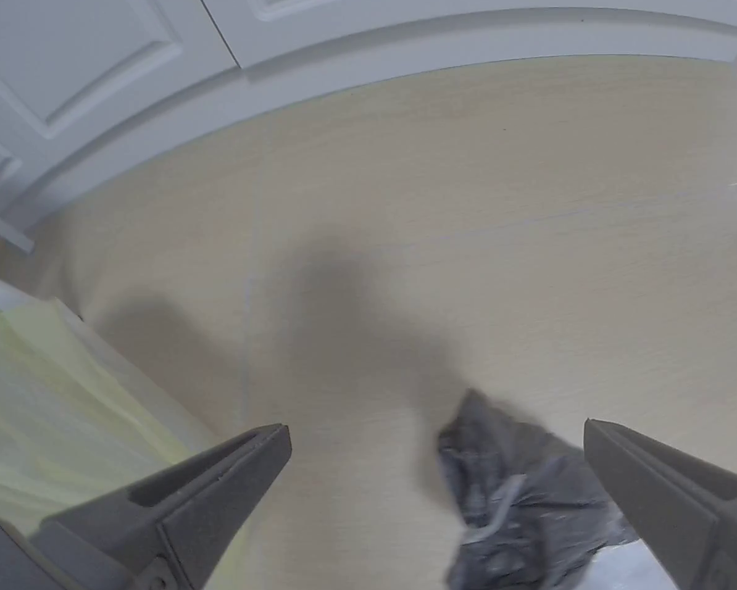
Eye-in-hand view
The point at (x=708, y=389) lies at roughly 16.5 cm from the camera.
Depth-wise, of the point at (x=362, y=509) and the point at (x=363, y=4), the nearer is the point at (x=362, y=509).
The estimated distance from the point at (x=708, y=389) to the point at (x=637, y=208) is 18.0 cm.
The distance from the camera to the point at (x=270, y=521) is 23.9 cm.
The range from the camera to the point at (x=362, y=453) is 23.9 cm.
